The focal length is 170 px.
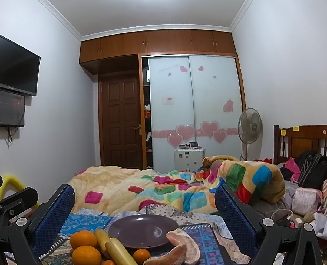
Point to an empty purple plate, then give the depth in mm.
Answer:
[142, 230], 417 mm

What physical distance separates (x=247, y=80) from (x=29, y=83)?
2.686 meters

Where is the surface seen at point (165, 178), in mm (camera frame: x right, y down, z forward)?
(22, 340, 1220)

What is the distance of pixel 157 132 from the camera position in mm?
2370

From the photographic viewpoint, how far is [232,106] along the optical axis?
2323mm

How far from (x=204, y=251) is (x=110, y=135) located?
9.409 feet

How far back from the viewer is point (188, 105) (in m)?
2.354

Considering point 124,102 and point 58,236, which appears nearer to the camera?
point 58,236

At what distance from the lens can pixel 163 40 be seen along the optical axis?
7.619 feet

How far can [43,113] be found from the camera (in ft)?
4.887

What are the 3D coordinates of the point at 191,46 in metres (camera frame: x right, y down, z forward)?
(0.461, -1.311, 2.318)

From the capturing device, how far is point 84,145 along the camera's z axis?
8.303 ft

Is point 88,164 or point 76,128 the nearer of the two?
point 76,128

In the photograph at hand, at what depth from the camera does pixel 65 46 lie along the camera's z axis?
6.133 feet

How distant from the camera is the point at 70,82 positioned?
2.102 m

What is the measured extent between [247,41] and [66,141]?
2.864 metres

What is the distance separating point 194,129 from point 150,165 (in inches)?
32.08
